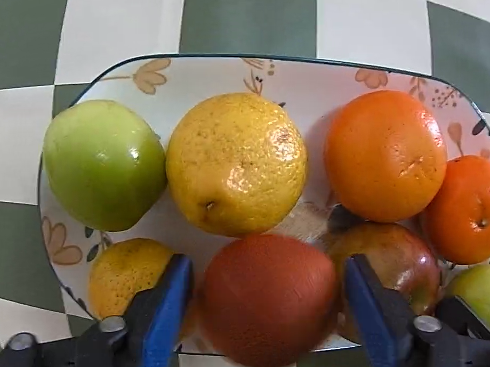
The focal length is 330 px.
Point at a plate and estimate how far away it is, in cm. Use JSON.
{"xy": [158, 87], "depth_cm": 15.7}
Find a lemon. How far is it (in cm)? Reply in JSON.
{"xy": [235, 154], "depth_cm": 11.5}
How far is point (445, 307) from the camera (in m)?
0.136
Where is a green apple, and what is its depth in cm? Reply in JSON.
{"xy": [102, 154], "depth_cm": 11.8}
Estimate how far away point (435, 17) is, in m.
0.189
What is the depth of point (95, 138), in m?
0.117
